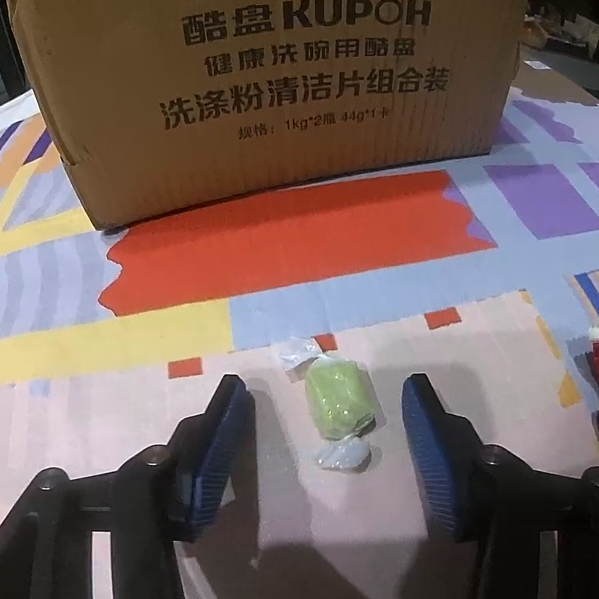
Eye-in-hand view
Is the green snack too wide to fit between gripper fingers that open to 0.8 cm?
yep
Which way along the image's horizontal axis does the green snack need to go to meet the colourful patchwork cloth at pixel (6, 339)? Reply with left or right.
left
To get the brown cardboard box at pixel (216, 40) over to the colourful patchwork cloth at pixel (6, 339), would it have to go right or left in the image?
left
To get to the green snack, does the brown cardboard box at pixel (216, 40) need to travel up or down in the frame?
down
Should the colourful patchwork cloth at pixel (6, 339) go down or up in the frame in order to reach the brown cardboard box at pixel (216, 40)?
up
